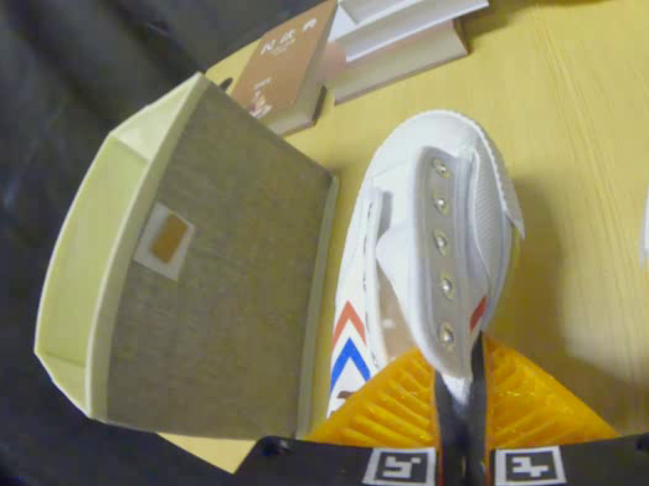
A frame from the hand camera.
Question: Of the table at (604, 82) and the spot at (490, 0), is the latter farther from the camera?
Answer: yep

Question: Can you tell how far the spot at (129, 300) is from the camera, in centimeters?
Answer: about 21 cm

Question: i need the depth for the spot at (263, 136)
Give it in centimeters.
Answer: about 32 cm

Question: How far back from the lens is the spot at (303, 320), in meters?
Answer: about 0.33 m

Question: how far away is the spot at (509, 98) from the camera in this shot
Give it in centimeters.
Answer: about 29 cm

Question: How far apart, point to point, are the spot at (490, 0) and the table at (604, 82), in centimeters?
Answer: about 21 cm

